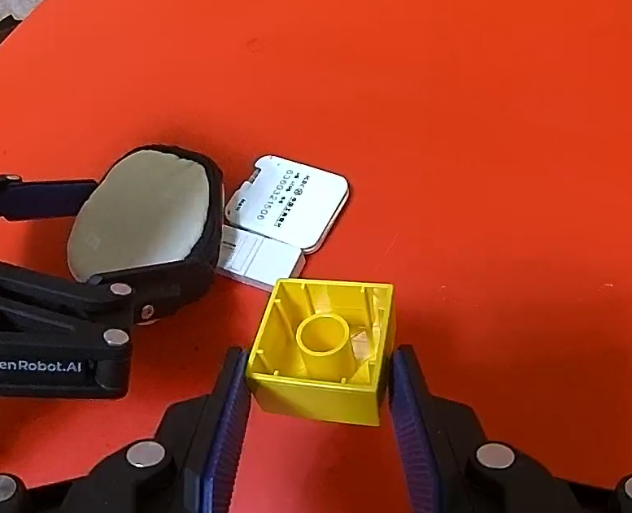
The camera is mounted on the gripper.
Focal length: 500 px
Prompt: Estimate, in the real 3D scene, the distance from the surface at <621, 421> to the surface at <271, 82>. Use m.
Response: 0.239 m

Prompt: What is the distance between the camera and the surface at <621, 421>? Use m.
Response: 0.148 m

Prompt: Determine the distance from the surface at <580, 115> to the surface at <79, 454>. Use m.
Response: 0.279 m

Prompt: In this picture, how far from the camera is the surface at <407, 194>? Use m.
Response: 0.214 m

